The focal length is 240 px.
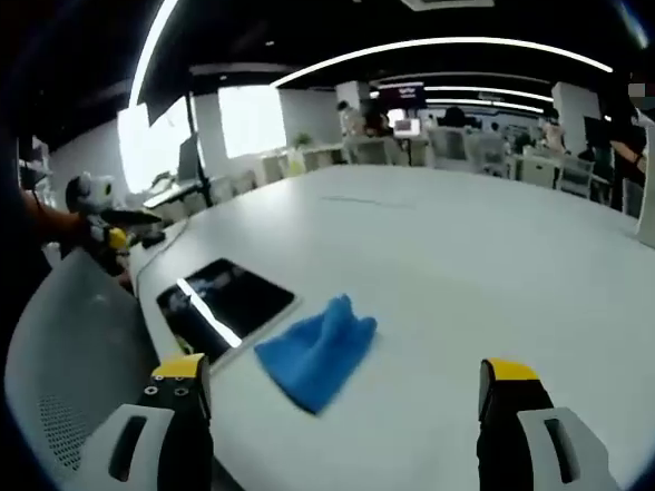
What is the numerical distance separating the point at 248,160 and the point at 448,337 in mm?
4662

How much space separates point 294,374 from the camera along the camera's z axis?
0.577ft

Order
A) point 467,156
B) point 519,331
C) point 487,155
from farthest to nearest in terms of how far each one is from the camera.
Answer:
point 487,155 > point 467,156 > point 519,331

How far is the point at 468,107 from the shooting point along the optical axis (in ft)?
7.565

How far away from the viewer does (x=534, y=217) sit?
42.1 cm

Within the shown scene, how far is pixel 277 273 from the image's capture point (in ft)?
1.162

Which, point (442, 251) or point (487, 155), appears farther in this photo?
point (487, 155)

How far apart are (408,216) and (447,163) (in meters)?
1.700

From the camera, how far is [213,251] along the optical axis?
1.546ft

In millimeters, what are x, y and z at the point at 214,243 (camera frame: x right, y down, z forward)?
(-268, -7, 514)

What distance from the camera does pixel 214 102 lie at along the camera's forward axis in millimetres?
3559

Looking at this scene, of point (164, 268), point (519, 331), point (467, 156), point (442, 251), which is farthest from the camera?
point (467, 156)

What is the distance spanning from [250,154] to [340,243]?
4.489 metres

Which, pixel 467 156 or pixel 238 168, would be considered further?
pixel 238 168

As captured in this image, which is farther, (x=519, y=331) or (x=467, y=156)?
(x=467, y=156)

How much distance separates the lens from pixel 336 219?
1.723ft

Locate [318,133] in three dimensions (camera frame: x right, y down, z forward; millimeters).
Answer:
(-237, -2691, 5165)

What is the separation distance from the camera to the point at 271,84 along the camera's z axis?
4.285 metres

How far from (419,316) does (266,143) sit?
195.67 inches

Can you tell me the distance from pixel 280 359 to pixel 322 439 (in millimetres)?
86

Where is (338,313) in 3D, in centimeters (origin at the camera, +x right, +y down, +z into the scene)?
(1.0, 6.3, 21.2)

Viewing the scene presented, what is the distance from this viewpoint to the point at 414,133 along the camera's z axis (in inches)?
106.72

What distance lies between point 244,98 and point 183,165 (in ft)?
13.236
